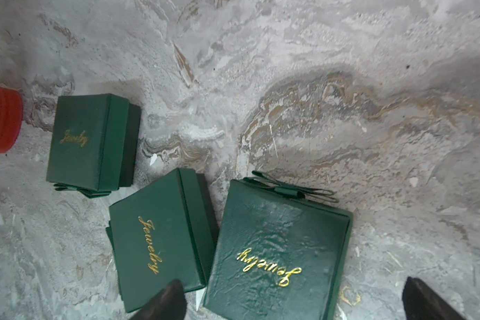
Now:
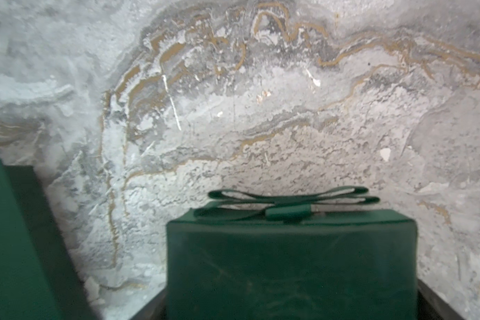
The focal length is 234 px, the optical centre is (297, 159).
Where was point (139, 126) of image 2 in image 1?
[255, 154]
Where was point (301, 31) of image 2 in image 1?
[355, 95]
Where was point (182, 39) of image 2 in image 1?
[281, 103]
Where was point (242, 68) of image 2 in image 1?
[316, 120]
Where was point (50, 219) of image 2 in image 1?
[210, 204]
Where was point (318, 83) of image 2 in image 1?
[365, 130]
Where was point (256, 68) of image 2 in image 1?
[324, 120]
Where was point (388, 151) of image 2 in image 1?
[416, 179]
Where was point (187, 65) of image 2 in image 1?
[283, 119]
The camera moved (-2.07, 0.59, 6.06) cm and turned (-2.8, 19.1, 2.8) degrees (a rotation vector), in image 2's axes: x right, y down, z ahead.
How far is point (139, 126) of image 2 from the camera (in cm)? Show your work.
In image 1: (255, 154)
Lens distortion: small
With the camera's turn undone = (255, 154) rotated by (2.8, -19.1, -2.8) degrees = (165, 145)
Parallax in x = 165 − 139 = 26 px
Pixels from centre = 165 − 297 = -132 px
Depth = (focal length × move right − pixels from centre × move ahead) / parallax = (234 × (-2.07) − (-132) × 6.06) / 26 = (-484.38 − (-799.92)) / 26 = 315.54 / 26 = 12.1 cm
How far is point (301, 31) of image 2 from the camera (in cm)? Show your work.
In image 1: (355, 95)
Lens distortion: small, but non-square pixels can throw off triangulation
Depth by eye ≈ 11.9 cm
